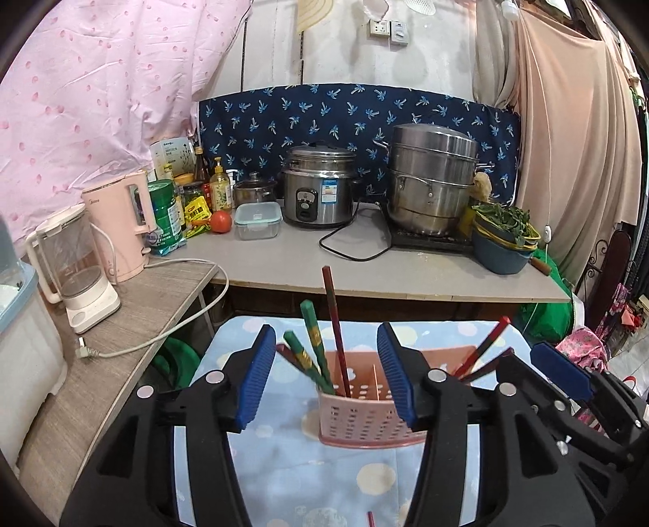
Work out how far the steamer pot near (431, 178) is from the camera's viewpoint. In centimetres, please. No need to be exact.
about 61 centimeters
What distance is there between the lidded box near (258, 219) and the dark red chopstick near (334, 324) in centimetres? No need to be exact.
about 55 centimeters
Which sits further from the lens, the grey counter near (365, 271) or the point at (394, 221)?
the point at (394, 221)
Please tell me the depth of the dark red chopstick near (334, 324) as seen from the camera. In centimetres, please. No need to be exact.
about 25 centimeters
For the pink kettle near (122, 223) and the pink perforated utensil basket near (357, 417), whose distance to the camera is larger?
the pink kettle
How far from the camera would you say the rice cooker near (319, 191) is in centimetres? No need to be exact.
about 74 centimeters
